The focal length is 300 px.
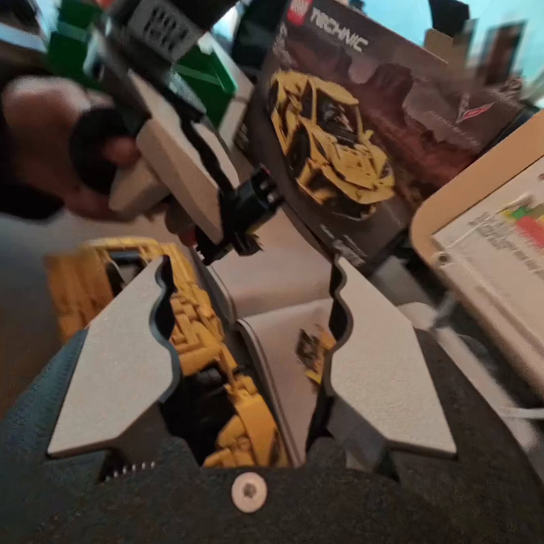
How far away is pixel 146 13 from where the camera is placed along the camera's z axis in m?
0.187

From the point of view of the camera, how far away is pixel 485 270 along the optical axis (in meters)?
0.311

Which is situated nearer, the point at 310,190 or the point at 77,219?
the point at 77,219

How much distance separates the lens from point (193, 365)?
0.199 metres

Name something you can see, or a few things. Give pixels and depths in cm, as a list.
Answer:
- stand (532, 259): 29.3 cm
- yellow Lego car model (192, 328): 21.8 cm
- Lego box (360, 126): 43.3 cm

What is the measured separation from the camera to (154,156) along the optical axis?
0.140 meters

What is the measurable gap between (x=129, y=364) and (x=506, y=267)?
349mm

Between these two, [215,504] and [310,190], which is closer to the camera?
[215,504]

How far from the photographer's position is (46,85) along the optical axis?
18.4 centimetres

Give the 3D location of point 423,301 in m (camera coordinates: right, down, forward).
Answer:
(0.256, 0.054, 0.522)

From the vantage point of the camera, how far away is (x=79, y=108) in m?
0.170

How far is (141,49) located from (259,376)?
26.5 cm

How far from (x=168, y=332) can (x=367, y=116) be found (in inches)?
16.82

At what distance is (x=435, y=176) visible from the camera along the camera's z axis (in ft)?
1.244

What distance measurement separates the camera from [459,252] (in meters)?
0.329

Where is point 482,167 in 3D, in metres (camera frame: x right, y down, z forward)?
(0.224, -0.110, 0.339)

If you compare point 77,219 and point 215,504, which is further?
point 77,219

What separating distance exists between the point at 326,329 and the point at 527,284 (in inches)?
7.51
